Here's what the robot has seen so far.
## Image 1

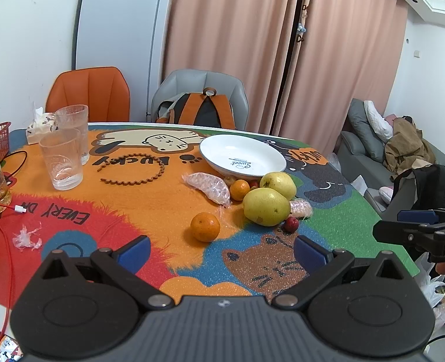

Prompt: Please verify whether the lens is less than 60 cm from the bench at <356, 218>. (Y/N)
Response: Y

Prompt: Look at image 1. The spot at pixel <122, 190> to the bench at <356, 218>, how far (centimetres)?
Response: ~49.6 cm

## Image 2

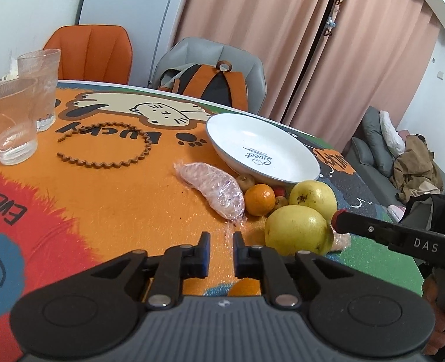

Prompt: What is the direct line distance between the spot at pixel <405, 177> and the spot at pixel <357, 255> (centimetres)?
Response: ~198.9 cm

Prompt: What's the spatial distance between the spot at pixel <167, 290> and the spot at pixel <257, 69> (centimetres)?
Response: ~93.6 cm

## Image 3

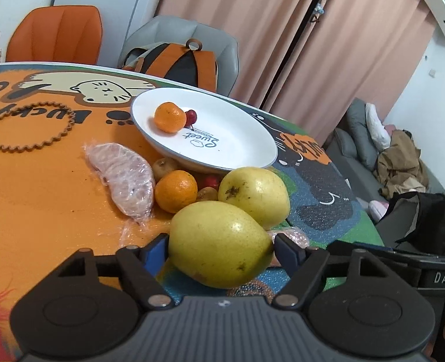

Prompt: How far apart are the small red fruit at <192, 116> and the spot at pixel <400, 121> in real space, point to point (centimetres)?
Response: ~273.4 cm

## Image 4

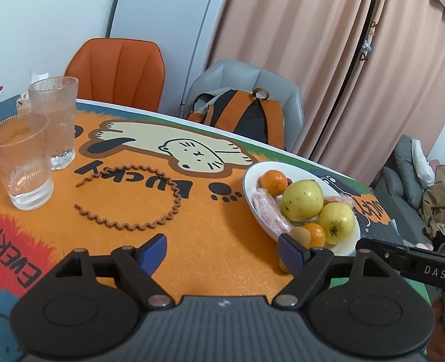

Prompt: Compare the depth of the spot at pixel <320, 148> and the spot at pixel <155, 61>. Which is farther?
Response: the spot at pixel <320, 148>

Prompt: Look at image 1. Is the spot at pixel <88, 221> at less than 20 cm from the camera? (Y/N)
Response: N

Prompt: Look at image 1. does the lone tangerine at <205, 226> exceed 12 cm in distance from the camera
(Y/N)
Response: Y

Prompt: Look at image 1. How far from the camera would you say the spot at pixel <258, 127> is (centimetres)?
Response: ~186.0 cm

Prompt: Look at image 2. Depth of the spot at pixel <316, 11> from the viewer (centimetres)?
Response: ~112.5 cm

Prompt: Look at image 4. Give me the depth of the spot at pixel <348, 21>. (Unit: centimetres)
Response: ~101.8 cm

